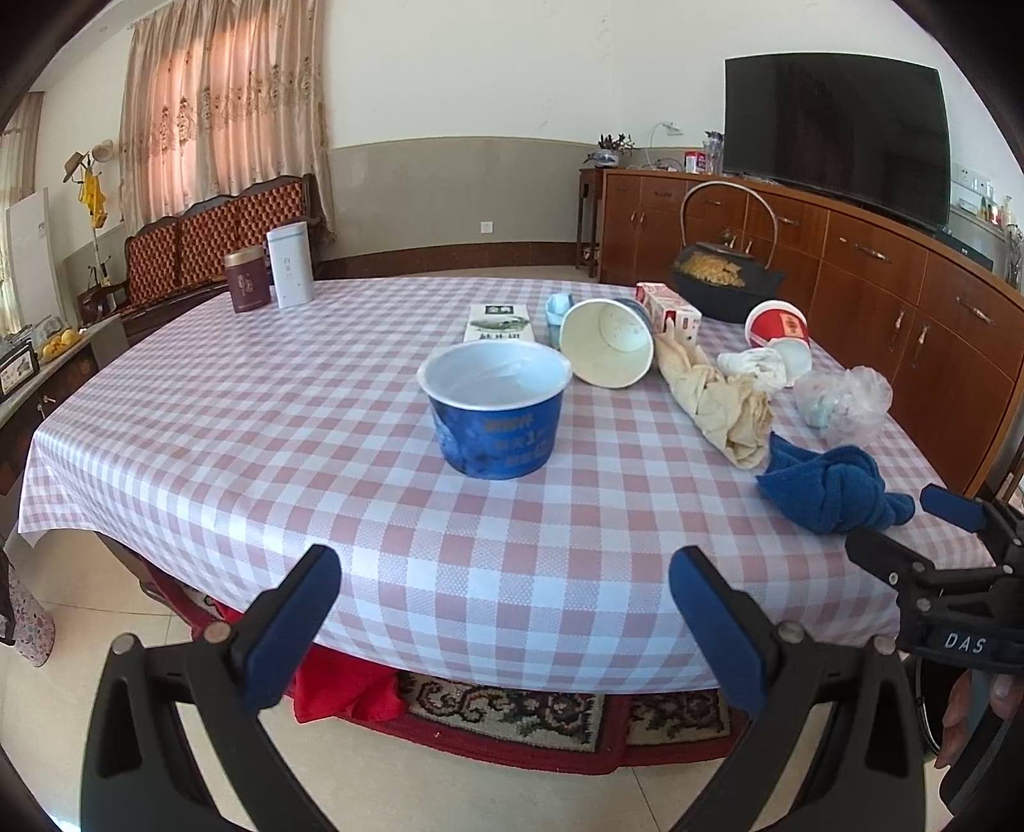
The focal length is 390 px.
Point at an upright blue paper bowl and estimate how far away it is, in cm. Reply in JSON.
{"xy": [496, 416], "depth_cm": 18.1}
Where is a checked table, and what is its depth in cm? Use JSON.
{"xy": [269, 410], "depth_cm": 27.3}
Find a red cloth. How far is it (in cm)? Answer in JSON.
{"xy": [346, 695], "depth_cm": 35.5}
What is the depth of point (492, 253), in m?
2.568
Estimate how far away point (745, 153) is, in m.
1.172
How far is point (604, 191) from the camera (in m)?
1.979
